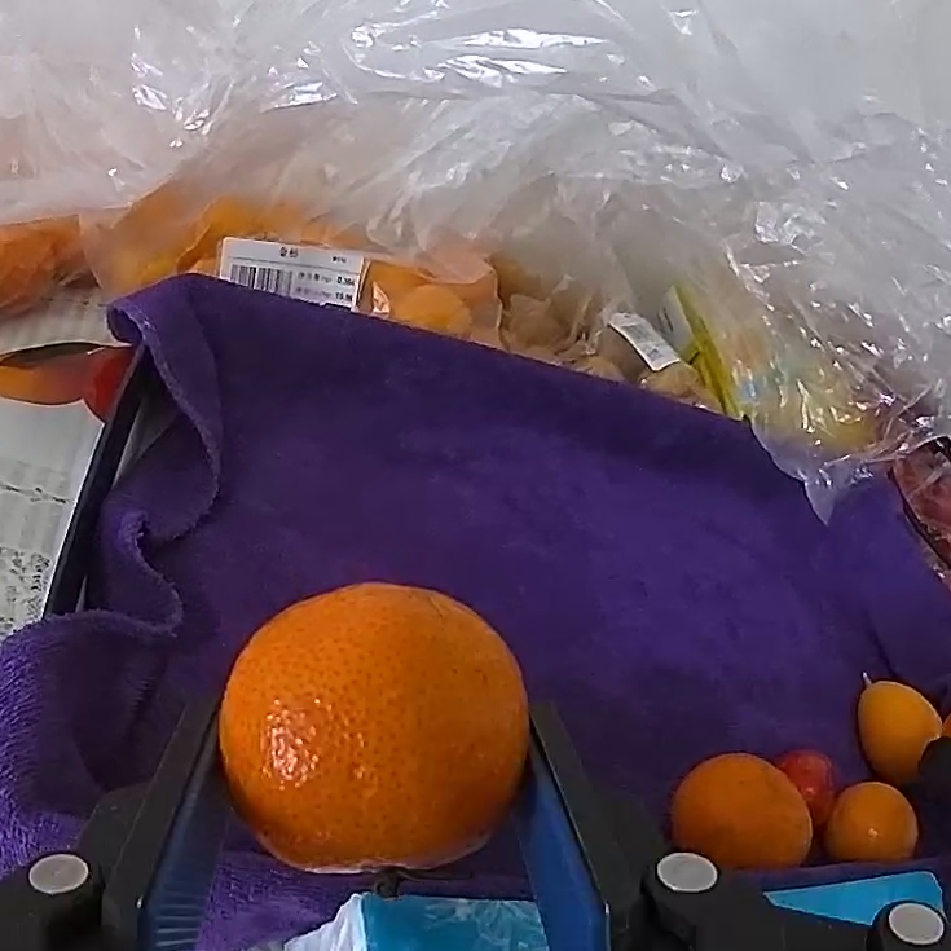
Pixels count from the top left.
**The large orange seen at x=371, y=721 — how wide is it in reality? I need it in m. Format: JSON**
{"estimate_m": 0.039}

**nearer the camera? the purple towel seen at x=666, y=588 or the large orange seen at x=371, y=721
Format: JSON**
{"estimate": "large orange"}

